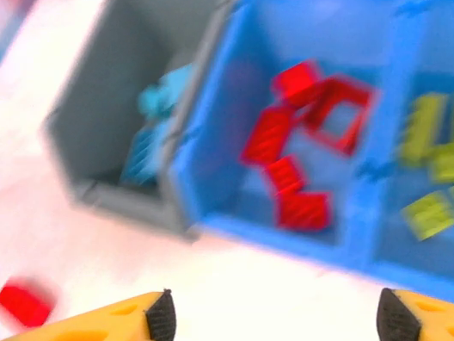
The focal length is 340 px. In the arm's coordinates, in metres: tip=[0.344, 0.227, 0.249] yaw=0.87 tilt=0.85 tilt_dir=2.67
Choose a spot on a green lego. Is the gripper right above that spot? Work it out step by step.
Green lego: pixel (430, 214)
Where the gripper would land: (341, 308)
Error right in the picture ≈ 0.084 m
Error up in the picture ≈ 0.075 m
Picture right, in the arm's axes = (cos(yaw), sin(yaw)) = (cos(0.87), sin(0.87)) = (0.645, 0.764)
Picture up, in the arm's axes = (-sin(yaw), cos(yaw)) = (-0.764, 0.645)
Move = error right × picture right + error up × picture up = 0.084 × (0.645, 0.764) + 0.075 × (-0.764, 0.645) = (-0.003, 0.113) m
Target = tip + move = (0.344, 0.227) + (-0.003, 0.113) = (0.341, 0.340) m
Length of the move = √((-0.003)² + 0.113²) = 0.113 m
Lined up (within 0.02 m)? 0.113 ≥ 0.02, so no
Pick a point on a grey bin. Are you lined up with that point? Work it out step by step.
Grey bin: pixel (158, 25)
Where the gripper would land: (341, 308)
Error right in the picture ≈ -0.185 m
Error up in the picture ≈ 0.323 m
Picture right, in the arm's axes = (cos(yaw), sin(yaw)) = (cos(0.87), sin(0.87)) = (0.645, 0.764)
Picture up, in the arm's axes = (-sin(yaw), cos(yaw)) = (-0.764, 0.645)
Move = error right × picture right + error up × picture up = -0.185 × (0.645, 0.764) + 0.323 × (-0.764, 0.645) = (-0.366, 0.067) m
Target = tip + move = (0.344, 0.227) + (-0.366, 0.067) = (-0.022, 0.294) m
Length of the move = √((-0.366)² + 0.067²) = 0.372 m
Lined up (within 0.02 m)? 0.372 ≥ 0.02, so no
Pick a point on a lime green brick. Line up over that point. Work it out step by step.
Lime green brick: pixel (424, 121)
Where the gripper would land: (341, 308)
Error right in the picture ≈ 0.091 m
Error up in the picture ≈ 0.156 m
Picture right, in the arm's axes = (cos(yaw), sin(yaw)) = (cos(0.87), sin(0.87)) = (0.645, 0.764)
Picture up, in the arm's axes = (-sin(yaw), cos(yaw)) = (-0.764, 0.645)
Move = error right × picture right + error up × picture up = 0.091 × (0.645, 0.764) + 0.156 × (-0.764, 0.645) = (-0.060, 0.170) m
Target = tip + move = (0.344, 0.227) + (-0.060, 0.170) = (0.284, 0.397) m
Length of the move = √((-0.060)² + 0.170²) = 0.180 m
Lined up to begin with (within 0.02 m)? 0.180 ≥ 0.02, so no
